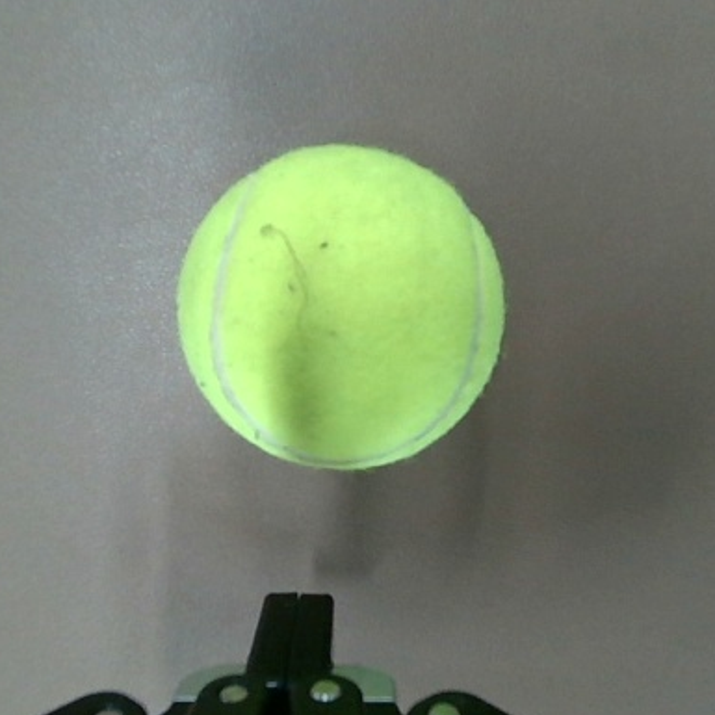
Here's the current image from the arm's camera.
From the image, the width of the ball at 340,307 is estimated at 57 mm.
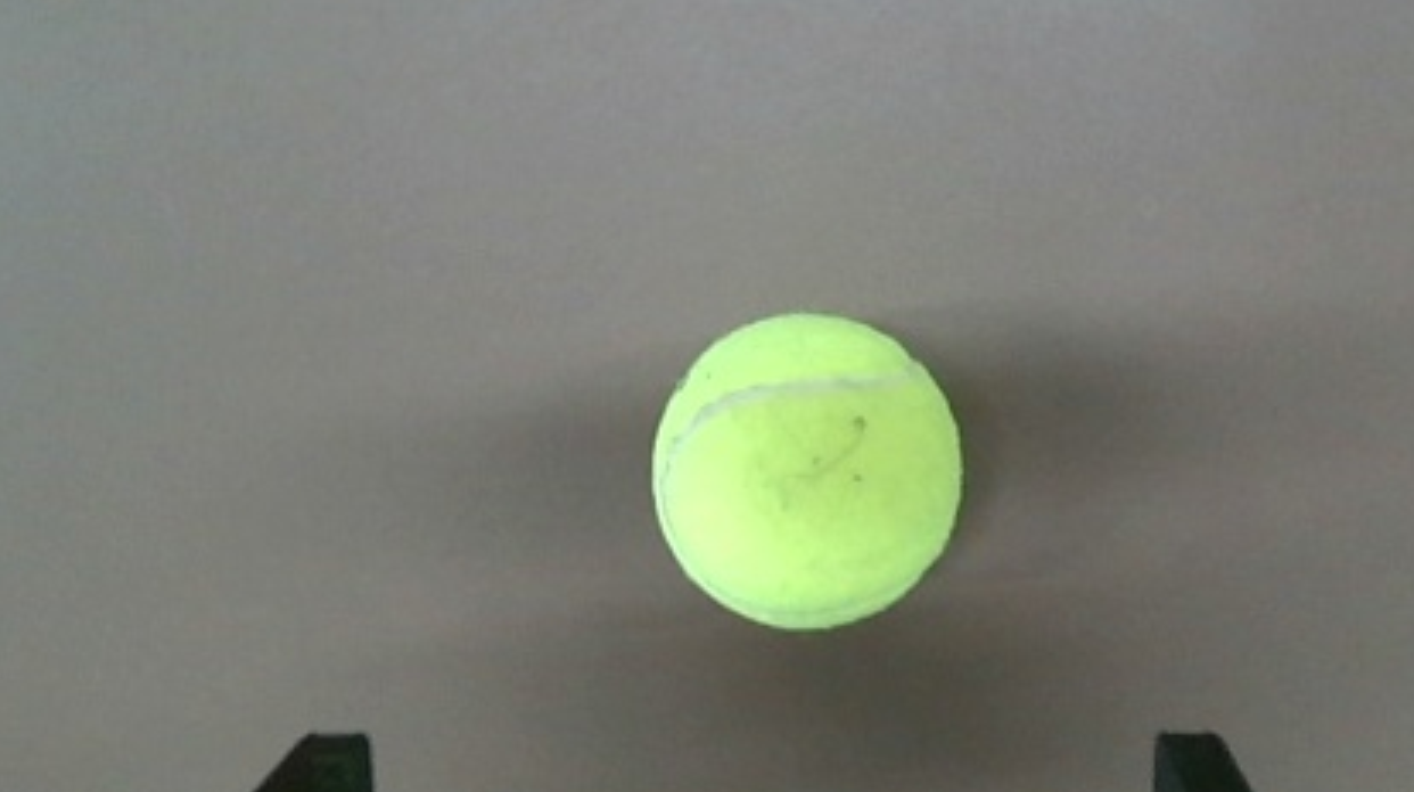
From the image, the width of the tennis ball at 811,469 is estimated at 63 mm.
